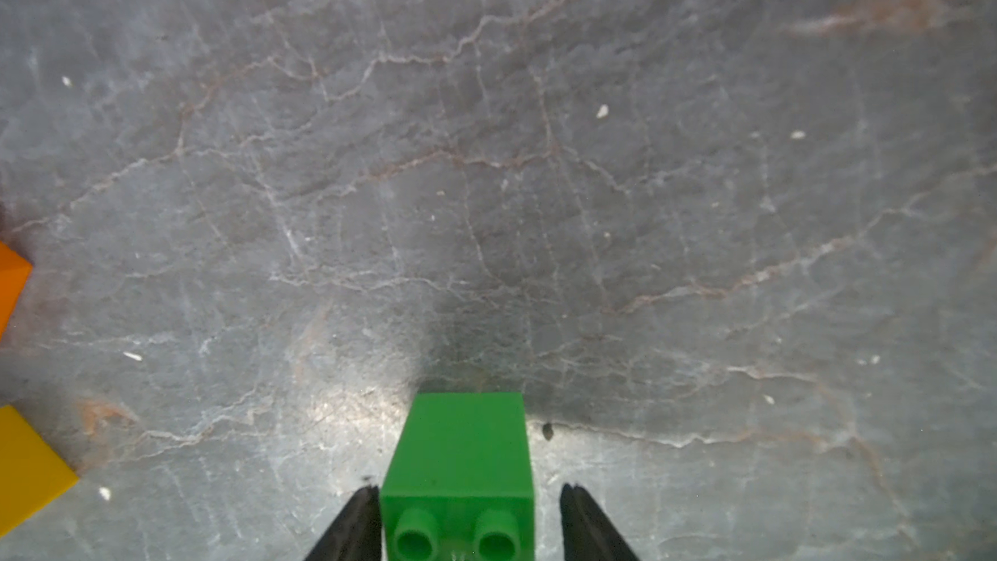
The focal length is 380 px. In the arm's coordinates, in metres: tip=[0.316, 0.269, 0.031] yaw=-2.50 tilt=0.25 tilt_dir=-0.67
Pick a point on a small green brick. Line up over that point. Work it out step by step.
Small green brick: pixel (461, 511)
Spot straight below the gripper: (474, 507)
Offset right in the picture ≈ -0.002 m
Offset up in the picture ≈ 0.013 m
Picture right, in the arm's axes = (cos(yaw), sin(yaw)) = (cos(-2.50), sin(-2.50)) = (-0.801, -0.598)
Picture up, in the arm's axes = (-sin(yaw), cos(yaw)) = (0.598, -0.801)
Move = offset right × picture right + offset up × picture up = -0.002 × (-0.801, -0.598) + 0.013 × (0.598, -0.801) = (0.009, -0.009) m
Goal = tip + move = (0.316, 0.269) + (0.009, -0.009) = (0.325, 0.260) m
Length of the move = √(0.009² + (-0.009)²) = 0.013 m
Lined up before the move (within 0.02 m)? 0.013 < 0.02, so yes
